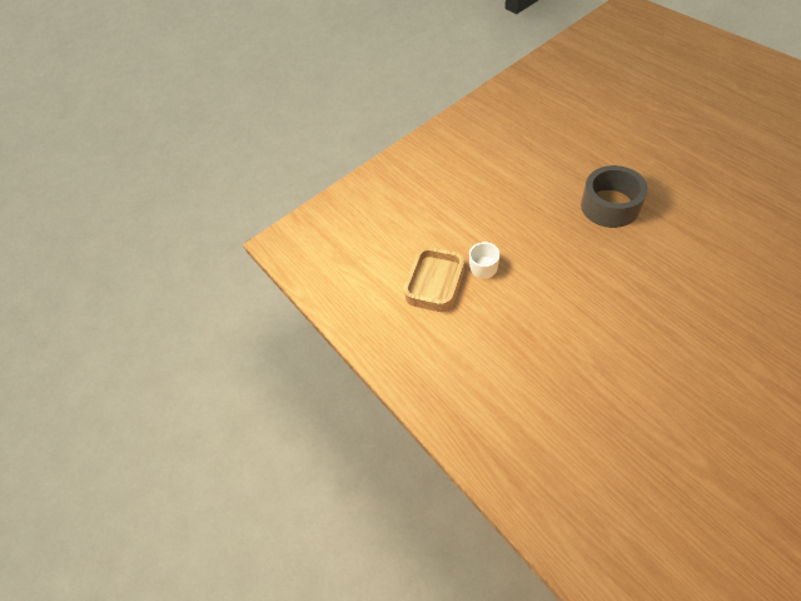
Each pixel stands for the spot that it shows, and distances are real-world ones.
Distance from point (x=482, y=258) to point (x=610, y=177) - 26.9 centimetres
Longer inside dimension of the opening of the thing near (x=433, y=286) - 9.0 centimetres
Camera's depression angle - 57°
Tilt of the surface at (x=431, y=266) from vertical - 90°
